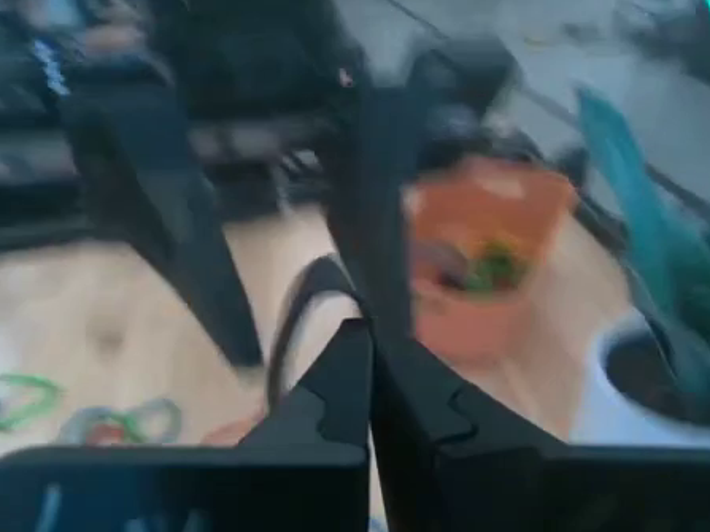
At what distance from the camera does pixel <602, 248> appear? It's roughly 53.5 centimetres from the lens.
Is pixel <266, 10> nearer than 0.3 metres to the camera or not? yes
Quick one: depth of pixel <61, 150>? About 14.5 centimetres.
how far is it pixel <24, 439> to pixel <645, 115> That's roughly 312.0 centimetres.
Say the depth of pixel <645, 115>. Looks like 279.2 centimetres.
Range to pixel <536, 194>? Depth: 51.2 centimetres.
